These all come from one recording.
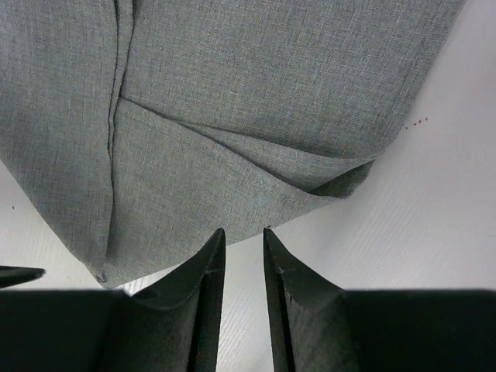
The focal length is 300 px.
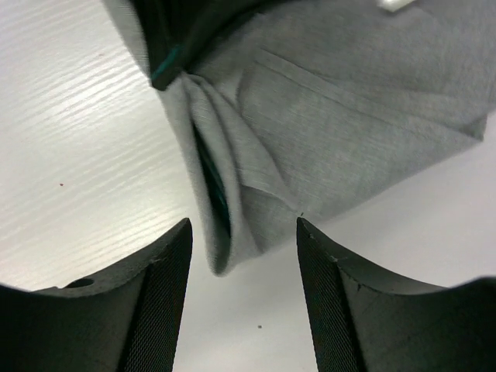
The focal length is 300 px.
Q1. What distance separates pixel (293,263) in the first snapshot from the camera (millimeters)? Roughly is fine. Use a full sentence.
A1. From the lens, pixel (293,263) in the first snapshot is about 102 millimeters away.

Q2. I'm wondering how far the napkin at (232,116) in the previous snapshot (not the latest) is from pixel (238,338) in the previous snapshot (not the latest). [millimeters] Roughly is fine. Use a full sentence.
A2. Taking depth into account, pixel (238,338) in the previous snapshot (not the latest) and the napkin at (232,116) in the previous snapshot (not the latest) are 211 millimeters apart.

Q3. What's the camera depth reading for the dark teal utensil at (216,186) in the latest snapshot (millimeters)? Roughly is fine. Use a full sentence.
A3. From the lens, the dark teal utensil at (216,186) in the latest snapshot is about 213 millimeters away.

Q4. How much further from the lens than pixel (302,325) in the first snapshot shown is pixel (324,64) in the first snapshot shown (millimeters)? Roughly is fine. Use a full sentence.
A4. Pixel (324,64) in the first snapshot shown sits deeper in the scene than pixel (302,325) in the first snapshot shown, by 131 millimeters.

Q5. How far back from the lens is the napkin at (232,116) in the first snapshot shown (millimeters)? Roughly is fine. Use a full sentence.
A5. The depth of the napkin at (232,116) in the first snapshot shown is 216 millimeters.

